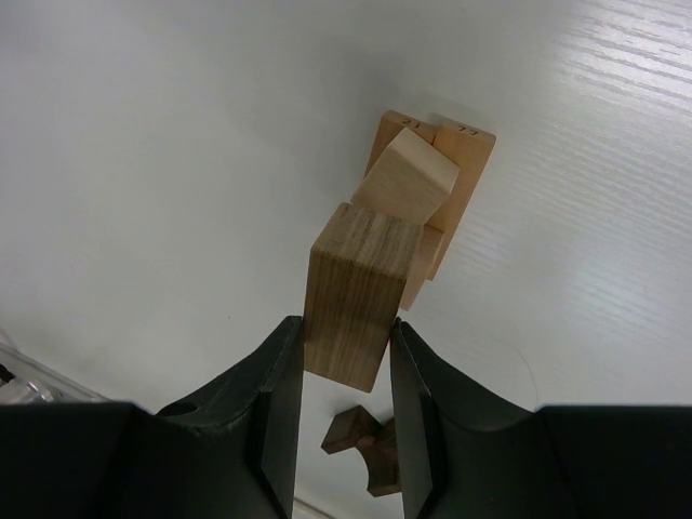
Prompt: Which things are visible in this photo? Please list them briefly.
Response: Wooden blocks, black gripper fingers, white tabletop

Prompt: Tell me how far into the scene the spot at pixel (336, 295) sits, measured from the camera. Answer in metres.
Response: Approximately 0.132 m

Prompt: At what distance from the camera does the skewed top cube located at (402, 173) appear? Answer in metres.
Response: Approximately 0.161 m

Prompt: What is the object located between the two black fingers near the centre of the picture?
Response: It is a brown wooden block with visible grain.

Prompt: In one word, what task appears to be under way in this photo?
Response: Stacking

